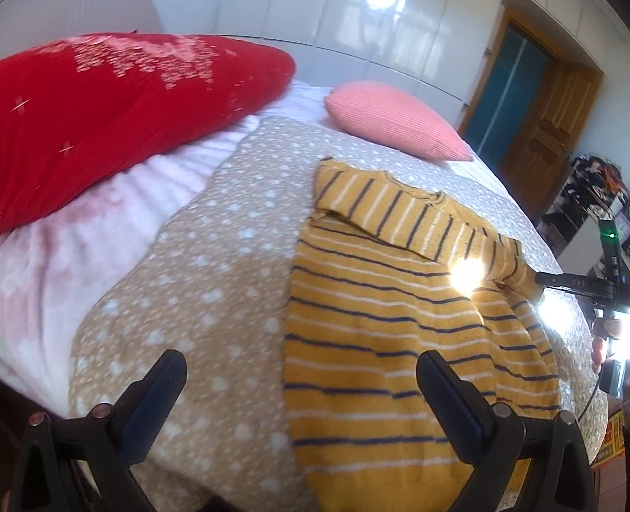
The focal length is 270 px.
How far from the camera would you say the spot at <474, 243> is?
About 358 millimetres
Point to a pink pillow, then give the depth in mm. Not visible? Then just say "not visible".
<389, 122>, 576 millimetres
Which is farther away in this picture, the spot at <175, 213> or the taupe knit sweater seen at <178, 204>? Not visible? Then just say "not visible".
not visible
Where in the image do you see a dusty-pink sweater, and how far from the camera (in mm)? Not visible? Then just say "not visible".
not visible
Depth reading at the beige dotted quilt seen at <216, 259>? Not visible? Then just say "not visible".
About 250 millimetres
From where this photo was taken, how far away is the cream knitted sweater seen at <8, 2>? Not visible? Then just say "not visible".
not visible
